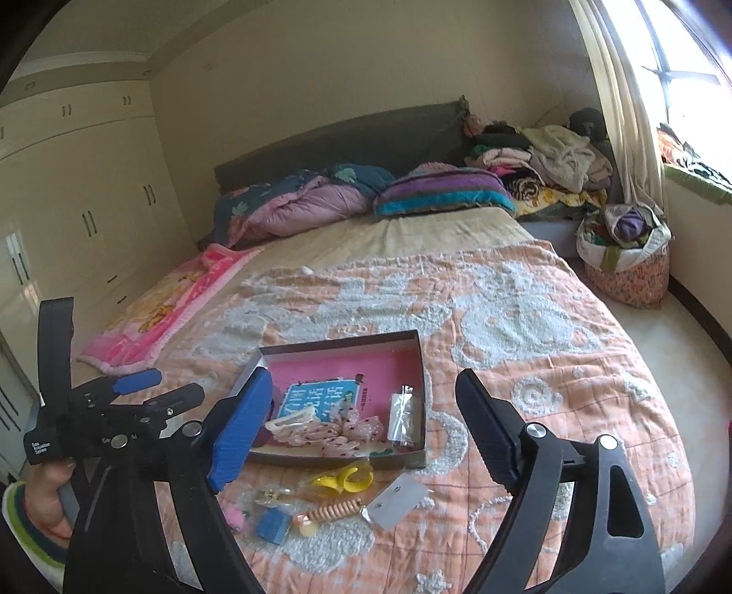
Between the spot at pixel (362, 351) and the spot at pixel (423, 296), which is nearer the lens?

spot at pixel (362, 351)

Tell me how far into the scene the spot at pixel (199, 270) sits, measured from the camera. (Unit: feet) Digits only.

4.2

does the camera sit more than 10 feet from the spot at pixel (256, 153)
True or false?

false

